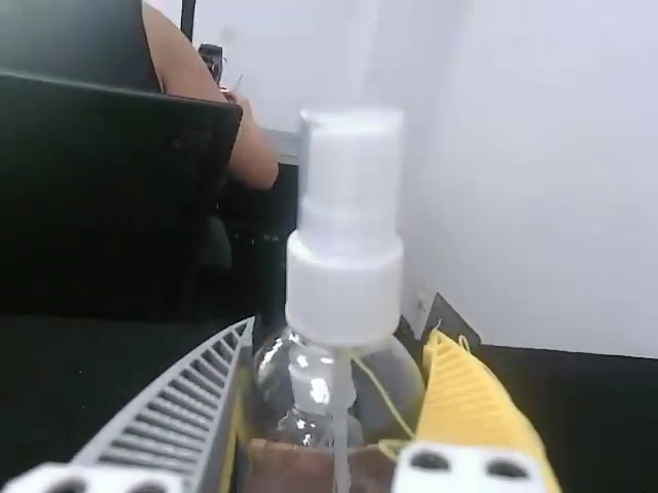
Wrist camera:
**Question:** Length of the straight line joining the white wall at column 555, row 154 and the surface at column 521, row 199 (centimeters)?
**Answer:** 13 centimeters

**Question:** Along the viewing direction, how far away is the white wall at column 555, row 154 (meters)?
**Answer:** 0.99 meters

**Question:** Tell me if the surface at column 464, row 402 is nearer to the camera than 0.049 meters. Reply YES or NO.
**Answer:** NO

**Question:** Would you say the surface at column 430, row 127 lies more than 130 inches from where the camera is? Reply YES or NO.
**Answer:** NO

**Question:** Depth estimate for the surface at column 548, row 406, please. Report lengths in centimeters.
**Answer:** 40 centimeters

